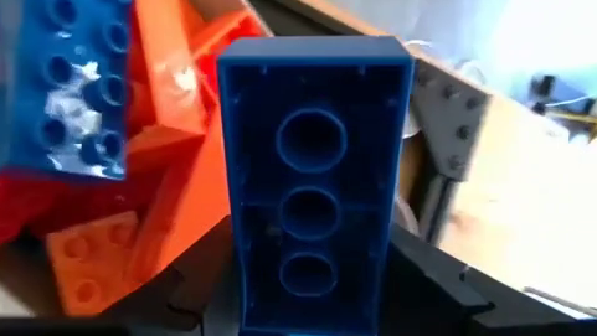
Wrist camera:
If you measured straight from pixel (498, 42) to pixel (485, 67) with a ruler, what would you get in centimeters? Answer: They're about 10.6 cm apart.
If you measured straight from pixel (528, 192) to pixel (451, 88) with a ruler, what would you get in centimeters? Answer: They're about 12.4 cm apart.
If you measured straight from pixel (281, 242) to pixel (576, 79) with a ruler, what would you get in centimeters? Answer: They're about 193.7 cm apart.
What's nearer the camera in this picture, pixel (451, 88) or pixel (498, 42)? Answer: Pretty sure it's pixel (451, 88).
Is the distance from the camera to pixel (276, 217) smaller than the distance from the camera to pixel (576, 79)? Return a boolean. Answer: True
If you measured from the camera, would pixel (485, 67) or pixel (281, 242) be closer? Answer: Pixel (281, 242) is closer.
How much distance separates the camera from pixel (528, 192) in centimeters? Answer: Estimated at 32.9 cm.
